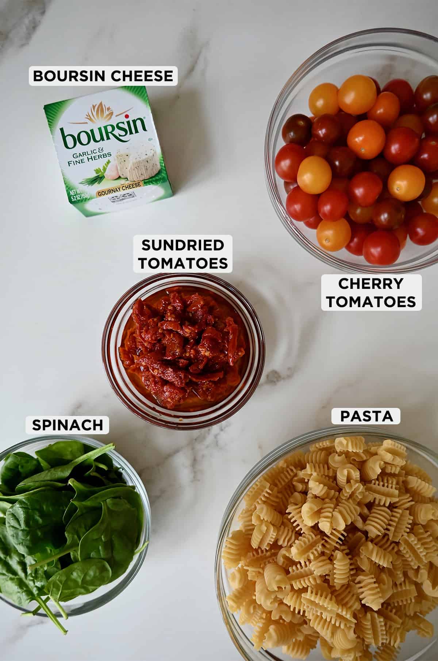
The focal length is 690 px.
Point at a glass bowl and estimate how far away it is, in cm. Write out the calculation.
Pixel: (153, 407)
Endpoints: (102, 352), (264, 355)
Apparent size = √((264 - 102)² + (355 - 352)²) = 162 px
True size ≈ 13.1 cm
Depth = focal length × true size / apparent size = 690 × 13.1 / 162 = 55.8 cm
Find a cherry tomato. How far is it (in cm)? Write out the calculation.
Pixel: (367, 139)
Endpoints: (361, 158), (372, 119)
Apparent size = √((372 - 361)² + (158 - 119)²) = 41 px
True size ≈ 2.8 cm
Depth = focal length × true size / apparent size = 690 × 2.8 / 41 = 47.1 cm
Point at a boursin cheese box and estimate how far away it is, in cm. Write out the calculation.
Pixel: (109, 150)
Endpoints: (84, 97), (134, 205)
Apparent size = √((134 - 84)² + (205 - 97)²) = 119 px
True size ≈ 9.2 cm
Depth = focal length × true size / apparent size = 690 × 9.2 / 119 = 53.3 cm
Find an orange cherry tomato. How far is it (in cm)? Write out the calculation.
Pixel: (357, 94)
Endpoints: (342, 110), (371, 80)
Apparent size = √((371 - 342)² + (110 - 80)²) = 42 px
True size ≈ 3.0 cm
Depth = focal length × true size / apparent size = 690 × 3.0 / 42 = 49.3 cm
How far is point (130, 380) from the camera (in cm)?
55.4
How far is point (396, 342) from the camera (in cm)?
56.1
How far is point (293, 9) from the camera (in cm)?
56.0
